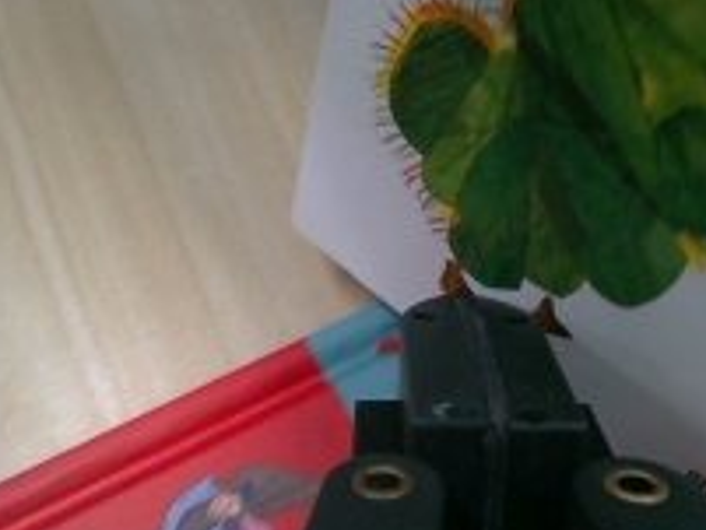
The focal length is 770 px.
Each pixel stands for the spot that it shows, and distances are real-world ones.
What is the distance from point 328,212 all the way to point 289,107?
0.04m

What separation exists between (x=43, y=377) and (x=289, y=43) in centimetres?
8.7

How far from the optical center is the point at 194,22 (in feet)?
0.57

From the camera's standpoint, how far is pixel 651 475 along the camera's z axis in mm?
64

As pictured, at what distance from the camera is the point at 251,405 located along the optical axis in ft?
0.38

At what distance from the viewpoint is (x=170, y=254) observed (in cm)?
14.0

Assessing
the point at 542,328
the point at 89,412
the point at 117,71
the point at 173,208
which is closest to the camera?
the point at 542,328

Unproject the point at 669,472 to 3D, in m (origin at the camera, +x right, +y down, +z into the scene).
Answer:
(0.028, 0.018, 0.064)

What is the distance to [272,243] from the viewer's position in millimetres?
140

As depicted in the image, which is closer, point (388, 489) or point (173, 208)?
point (388, 489)

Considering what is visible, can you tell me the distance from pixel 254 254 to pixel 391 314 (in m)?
0.04

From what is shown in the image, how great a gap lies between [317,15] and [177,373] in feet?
0.29

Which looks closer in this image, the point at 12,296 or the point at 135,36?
the point at 12,296

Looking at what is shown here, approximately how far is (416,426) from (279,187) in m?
0.09

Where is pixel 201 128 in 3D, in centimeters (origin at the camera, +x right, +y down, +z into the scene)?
(-3.0, -2.7, 15.7)

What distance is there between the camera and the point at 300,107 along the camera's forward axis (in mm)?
158

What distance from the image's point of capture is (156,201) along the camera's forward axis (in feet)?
0.48

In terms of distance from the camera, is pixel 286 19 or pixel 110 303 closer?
pixel 110 303

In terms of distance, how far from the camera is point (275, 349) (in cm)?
12.9

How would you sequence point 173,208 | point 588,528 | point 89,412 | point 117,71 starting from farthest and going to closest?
point 117,71
point 173,208
point 89,412
point 588,528

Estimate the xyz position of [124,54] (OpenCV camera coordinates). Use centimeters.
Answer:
(-4.9, -4.5, 17.0)

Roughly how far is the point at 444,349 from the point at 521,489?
0.02 metres

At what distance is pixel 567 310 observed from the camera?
8.5cm
